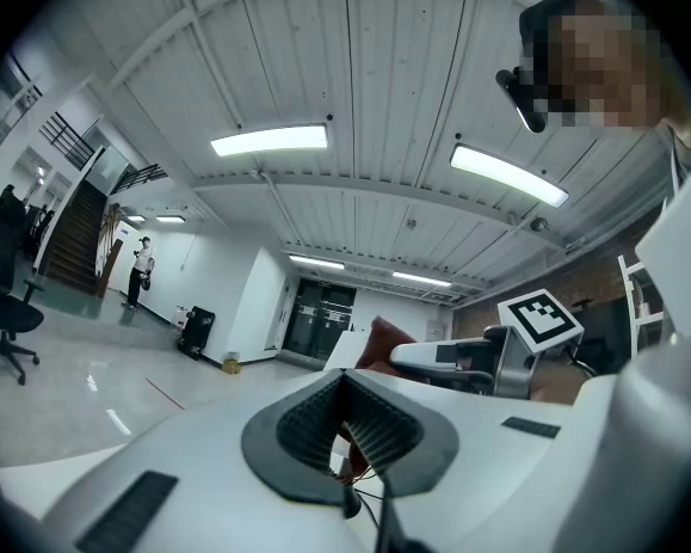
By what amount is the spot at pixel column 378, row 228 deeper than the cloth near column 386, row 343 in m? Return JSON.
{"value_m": 2.72}
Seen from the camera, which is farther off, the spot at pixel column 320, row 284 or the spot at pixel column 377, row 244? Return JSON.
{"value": "spot at pixel column 320, row 284"}
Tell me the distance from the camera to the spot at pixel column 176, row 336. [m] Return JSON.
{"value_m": 2.39}
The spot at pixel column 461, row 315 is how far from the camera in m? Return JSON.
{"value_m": 4.44}
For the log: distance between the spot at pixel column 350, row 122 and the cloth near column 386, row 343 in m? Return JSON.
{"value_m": 1.94}
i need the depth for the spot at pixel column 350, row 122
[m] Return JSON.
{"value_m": 1.40}
